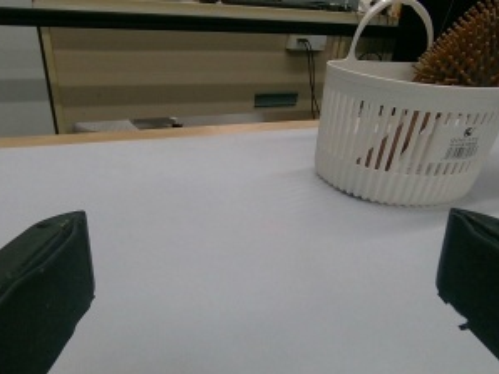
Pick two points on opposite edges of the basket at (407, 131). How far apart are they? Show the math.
Physical size ≈ 15.2 cm
Opposite edges: (327, 71), (480, 168)
Size in pixels = √((480 − 327)² + (168 − 71)²) = 181 px
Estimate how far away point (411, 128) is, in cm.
27.4
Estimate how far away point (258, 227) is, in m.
0.27
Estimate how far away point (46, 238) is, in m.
0.07
